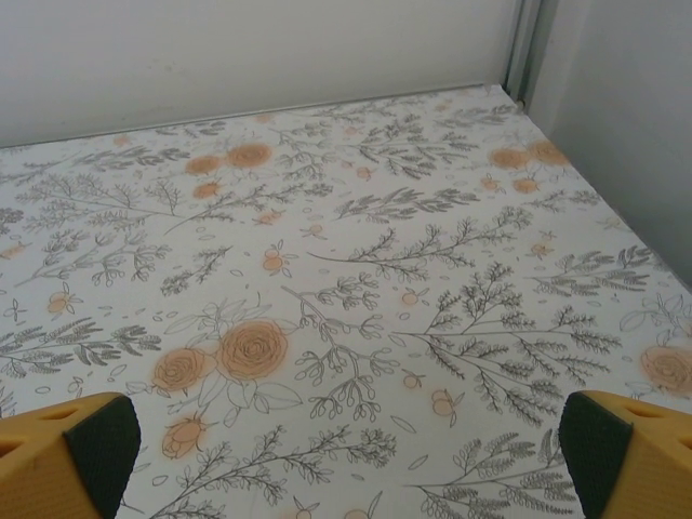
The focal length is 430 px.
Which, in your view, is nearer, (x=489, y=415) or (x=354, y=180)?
(x=489, y=415)

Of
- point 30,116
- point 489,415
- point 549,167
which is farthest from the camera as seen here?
point 30,116

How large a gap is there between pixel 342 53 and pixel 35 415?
46.9 cm

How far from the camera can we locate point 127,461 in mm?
91

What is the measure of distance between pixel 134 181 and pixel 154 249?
0.096m

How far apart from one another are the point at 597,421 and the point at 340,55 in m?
0.469

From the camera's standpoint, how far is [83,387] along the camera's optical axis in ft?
0.755

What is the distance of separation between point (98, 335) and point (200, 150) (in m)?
0.201

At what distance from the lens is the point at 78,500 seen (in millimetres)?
76

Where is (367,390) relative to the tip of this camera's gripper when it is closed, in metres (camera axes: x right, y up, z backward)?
(0.010, -0.035, -0.128)

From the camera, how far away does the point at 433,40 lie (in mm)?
474

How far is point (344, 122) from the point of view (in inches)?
16.23

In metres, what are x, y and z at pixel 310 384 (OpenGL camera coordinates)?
(-0.019, -0.066, -0.225)

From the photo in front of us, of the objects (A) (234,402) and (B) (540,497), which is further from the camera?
(A) (234,402)

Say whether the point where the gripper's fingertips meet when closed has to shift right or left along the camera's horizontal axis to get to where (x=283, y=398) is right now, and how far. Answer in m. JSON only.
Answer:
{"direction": "left", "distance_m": 0.033}

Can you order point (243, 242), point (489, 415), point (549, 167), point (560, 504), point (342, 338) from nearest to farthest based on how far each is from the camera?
point (560, 504) < point (489, 415) < point (342, 338) < point (243, 242) < point (549, 167)

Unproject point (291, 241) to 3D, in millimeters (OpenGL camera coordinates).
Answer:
(-39, 12, -301)

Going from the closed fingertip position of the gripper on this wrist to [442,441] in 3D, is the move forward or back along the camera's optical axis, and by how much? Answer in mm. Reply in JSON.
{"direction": "forward", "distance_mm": 107}

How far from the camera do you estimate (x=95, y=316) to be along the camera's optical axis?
0.264 metres

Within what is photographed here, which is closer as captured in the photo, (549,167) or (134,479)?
(134,479)

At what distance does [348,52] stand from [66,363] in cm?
40.1

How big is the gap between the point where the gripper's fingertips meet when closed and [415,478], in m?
0.121

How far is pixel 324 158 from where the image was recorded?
1.220ft

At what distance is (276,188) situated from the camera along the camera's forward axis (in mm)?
344

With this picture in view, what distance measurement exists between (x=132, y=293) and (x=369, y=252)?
0.157 metres

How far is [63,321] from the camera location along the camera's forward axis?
0.861 feet

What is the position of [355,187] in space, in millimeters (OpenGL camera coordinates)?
(6, 57, -340)
